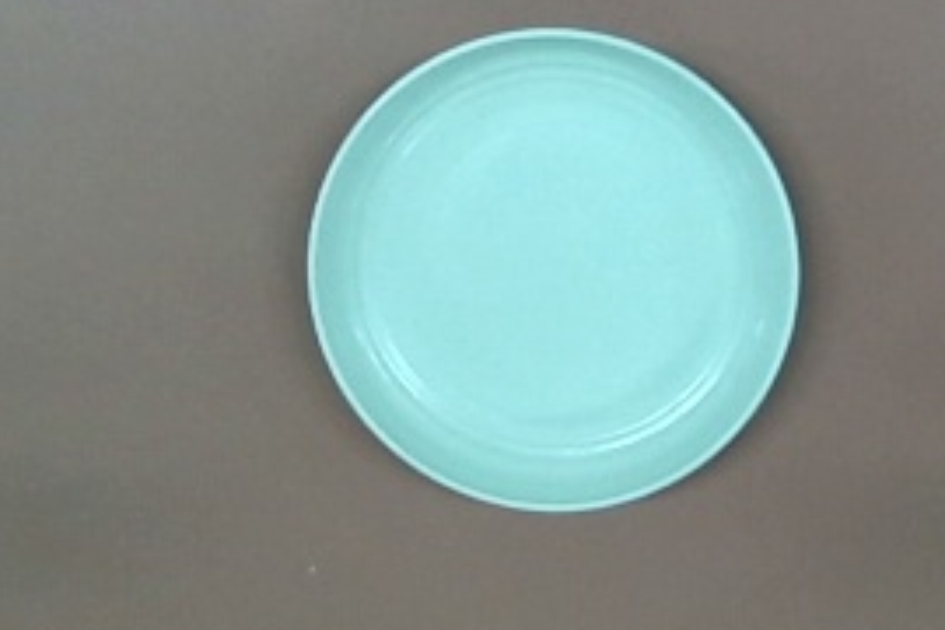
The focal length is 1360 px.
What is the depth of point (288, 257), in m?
0.575
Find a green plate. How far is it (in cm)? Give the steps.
Pixel: (551, 253)
Endpoints: (309, 269), (796, 269)
Size in pixels = 796 − 309 = 487 px
True size ≈ 19.8 cm
Distance from the camera = focal length × true size ÷ size in pixels = 1360 × 19.8 ÷ 487 = 55.3 cm
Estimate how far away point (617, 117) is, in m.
0.556
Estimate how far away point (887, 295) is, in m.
0.572
